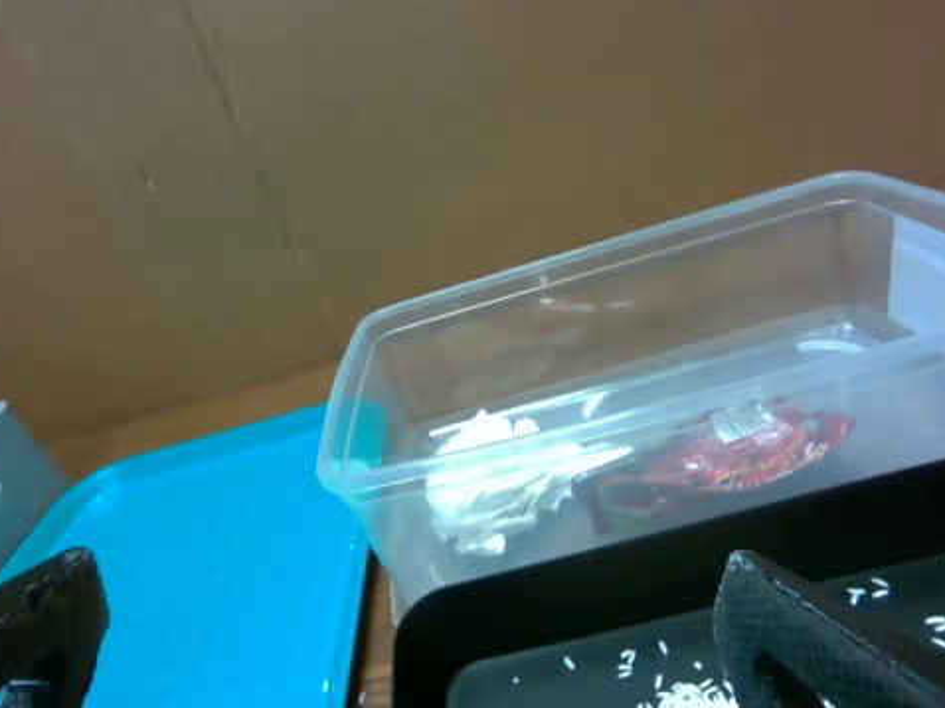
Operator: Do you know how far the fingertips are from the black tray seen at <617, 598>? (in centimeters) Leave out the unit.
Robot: 21.4
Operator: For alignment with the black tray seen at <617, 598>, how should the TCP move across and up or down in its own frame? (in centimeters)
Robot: right 9.0, down 14.1
